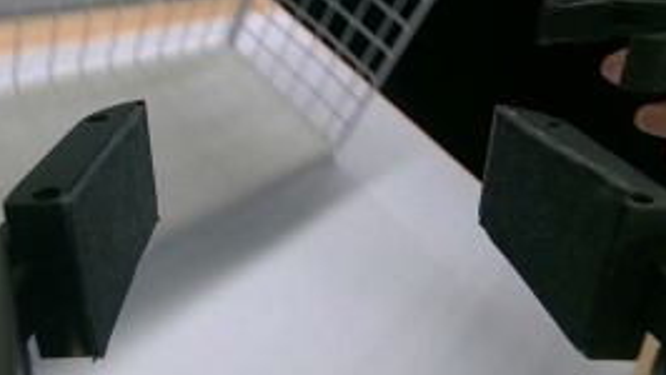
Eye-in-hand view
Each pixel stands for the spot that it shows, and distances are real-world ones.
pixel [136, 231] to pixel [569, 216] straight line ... 7.0cm
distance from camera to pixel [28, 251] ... 6.7cm
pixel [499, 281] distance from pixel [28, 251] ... 46.1cm
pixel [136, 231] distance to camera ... 9.3cm
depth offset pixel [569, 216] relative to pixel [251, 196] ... -32.2cm
